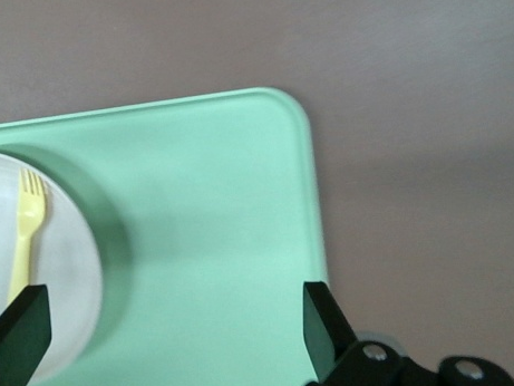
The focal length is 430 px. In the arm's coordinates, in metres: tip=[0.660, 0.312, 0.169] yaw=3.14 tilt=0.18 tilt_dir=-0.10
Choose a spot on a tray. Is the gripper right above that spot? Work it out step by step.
Tray: at (194, 190)
Going straight down, the gripper lands at: (229, 189)
Gap right in the image ~ -0.028 m
Gap up in the image ~ -0.001 m
Image right, in the arm's axes = (cos(yaw), sin(yaw)) = (cos(3.14), sin(3.14)) = (-1.000, 0.002)
Image up, in the arm's axes = (-sin(yaw), cos(yaw)) = (-0.002, -1.000)
Move = gap right * image right + gap up * image up = -0.028 * (-1.000, 0.002) + (-0.001) * (-0.002, -1.000) = (0.028, 0.001) m
Goal = tip + move = (0.660, 0.312) + (0.028, 0.001) = (0.688, 0.313) m
Length of the move = sqrt(0.028**2 + 0.001**2) = 0.028 m
Lined up (within 0.02 m)? 0.028 >= 0.02, so no
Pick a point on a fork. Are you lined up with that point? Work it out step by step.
Fork: at (32, 192)
Going straight down, the gripper lands at: (229, 189)
Gap right in the image ~ -0.158 m
Gap up in the image ~ -0.003 m
Image right, in the arm's axes = (cos(yaw), sin(yaw)) = (cos(3.14), sin(3.14)) = (-1.000, 0.002)
Image up, in the arm's axes = (-sin(yaw), cos(yaw)) = (-0.002, -1.000)
Move = gap right * image right + gap up * image up = -0.158 * (-1.000, 0.002) + (-0.003) * (-0.002, -1.000) = (0.158, 0.003) m
Goal = tip + move = (0.660, 0.312) + (0.158, 0.003) = (0.818, 0.315) m
Length of the move = sqrt(0.158**2 + 0.003**2) = 0.158 m
Lined up (within 0.02 m)? 0.158 >= 0.02, so no
